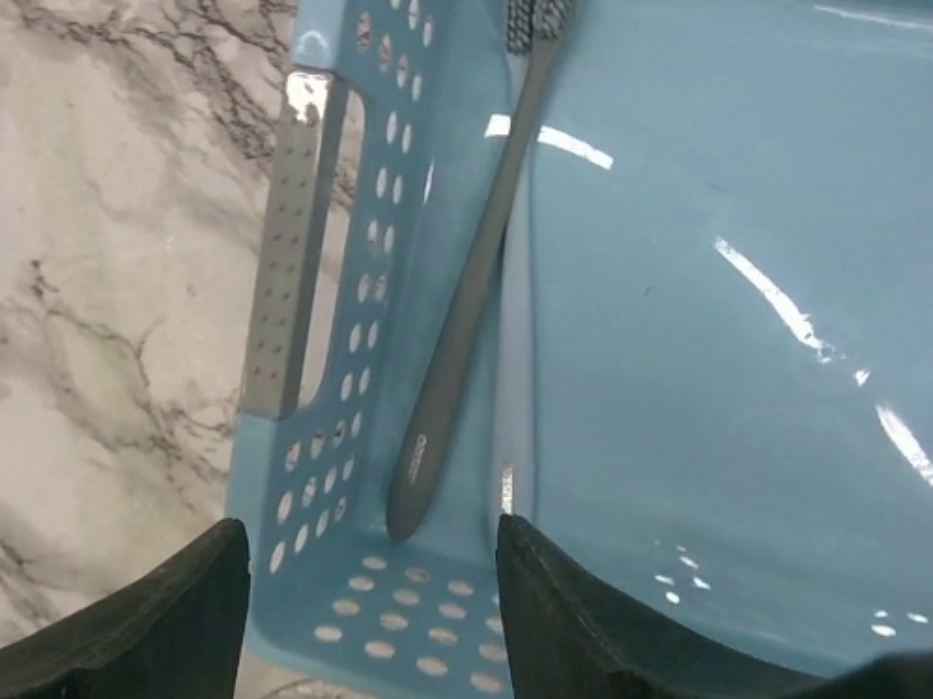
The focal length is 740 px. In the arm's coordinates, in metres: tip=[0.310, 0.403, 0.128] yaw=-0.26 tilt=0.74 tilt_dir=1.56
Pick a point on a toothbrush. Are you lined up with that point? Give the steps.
Toothbrush: pixel (434, 415)
Going straight down, the gripper lands at: (456, 447)
Error right in the picture ≈ -0.006 m
Error up in the picture ≈ 0.012 m
Picture right, in the arm's axes = (cos(yaw), sin(yaw)) = (cos(-0.26), sin(-0.26)) = (0.966, -0.257)
Picture up, in the arm's axes = (-sin(yaw), cos(yaw)) = (0.257, 0.966)
Move = error right × picture right + error up × picture up = -0.006 × (0.966, -0.257) + 0.012 × (0.257, 0.966) = (-0.003, 0.013) m
New position = tip + move = (0.310, 0.403) + (-0.003, 0.013) = (0.307, 0.416) m
Distance to move = √((-0.003)² + 0.013²) = 0.013 m
Lined up (within 0.02 m)? 0.013 < 0.02, so yes
